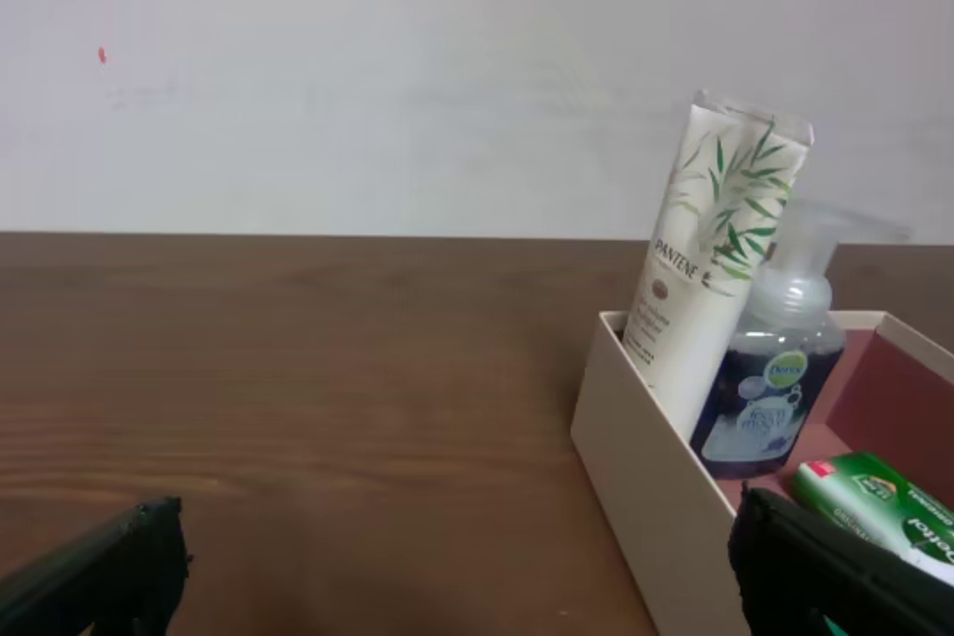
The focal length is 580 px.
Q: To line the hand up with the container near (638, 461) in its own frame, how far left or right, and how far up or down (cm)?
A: Right 9.0 centimeters; down 10.7 centimeters
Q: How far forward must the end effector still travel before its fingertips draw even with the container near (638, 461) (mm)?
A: 142 millimeters
